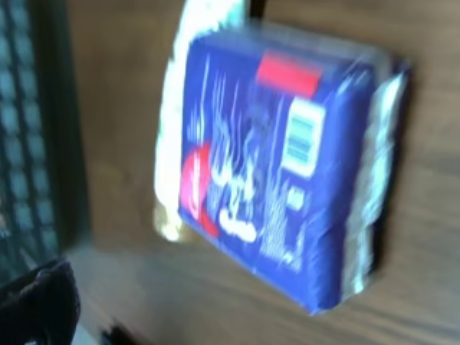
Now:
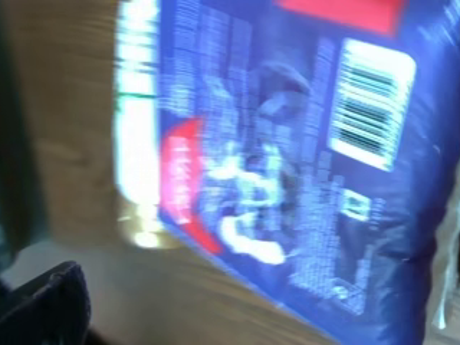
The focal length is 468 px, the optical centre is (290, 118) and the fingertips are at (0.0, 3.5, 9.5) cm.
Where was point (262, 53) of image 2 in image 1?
[247, 105]
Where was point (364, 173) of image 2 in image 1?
[299, 179]
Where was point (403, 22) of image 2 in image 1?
[321, 90]
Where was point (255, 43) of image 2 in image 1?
[243, 98]
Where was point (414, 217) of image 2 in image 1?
[327, 206]
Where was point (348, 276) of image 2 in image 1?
[292, 246]
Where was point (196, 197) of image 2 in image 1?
[204, 196]
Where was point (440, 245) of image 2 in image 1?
[351, 230]
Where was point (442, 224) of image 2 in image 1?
[351, 216]
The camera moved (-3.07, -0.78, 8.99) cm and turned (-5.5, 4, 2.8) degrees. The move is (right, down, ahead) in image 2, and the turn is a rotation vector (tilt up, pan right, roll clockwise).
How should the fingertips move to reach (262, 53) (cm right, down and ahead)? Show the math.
Match in image 1: (247, 105)
Lens distortion: small
With the camera's turn undone = (247, 105) rotated by (5.5, -4, -2.8) degrees = (212, 62)
Parallax in x = 212 - 262 = -50 px
Pixels from centre = 212 - 290 = -78 px
Depth = (focal length * move right - pixels from centre * move ahead) / parallax = (468 * (-3.07) - (-78) * 8.99) / (-50) = (-1436.76 - (-701.22)) / (-50) = -735.54 / (-50) = 14.7 cm
Right of the camera = (x - centre x) * depth / focal length = (262 - 290) * 14.7 / 468 = -0.9 cm
Down from the camera = (y - centre y) * depth / focal length = (53 - 118) * 14.7 / 468 = -2.0 cm
From the fingertips = (right, down, depth) - fingertips = (-0.9, -2.0, 14.7) - (0.0, 3.5, 9.5) = (-0.9, -5.5, 5.2) cm
If I closed now, would that point be between the fingertips? no
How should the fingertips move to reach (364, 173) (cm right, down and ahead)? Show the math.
Match in image 1: (299, 179)
Lens distortion: small
With the camera's turn undone = (299, 179) rotated by (5.5, -4, -2.8) degrees = (268, 134)
Parallax in x = 268 - 364 = -96 px
Pixels from centre = 268 - 290 = -22 px
Depth = (focal length * move right - pixels from centre * move ahead) / parallax = (468 * (-3.07) - (-22) * 8.99) / (-96) = (-1436.76 - (-197.78)) / (-96) = -1238.98 / (-96) = 12.9 cm
Right of the camera = (x - centre x) * depth / focal length = (364 - 290) * 12.9 / 468 = 2.0 cm
Down from the camera = (y - centre y) * depth / focal length = (173 - 118) * 12.9 / 468 = 1.5 cm
From the fingertips = (right, down, depth) - fingertips = (2.0, 1.5, 12.9) - (0.0, 3.5, 9.5) = (2.0, -2.0, 3.4) cm
If I closed now, would that point be between the fingertips? no
